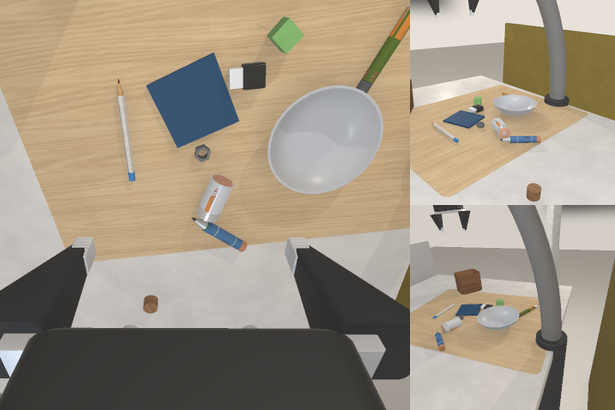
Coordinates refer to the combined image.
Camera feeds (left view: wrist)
Prompt: From the camera's point of view, which is nearer: the bowl located at (326, 139) or the block located at (285, 35)?
Response: The block

Prompt: From the pencil located at (125, 132), how far is the plug located at (247, 76)?
Response: 16.4 centimetres

Prompt: What's the front-to-back distance from the pencil located at (125, 132) to the marker located at (221, 234), relative to the camera?
Response: 8.9 centimetres

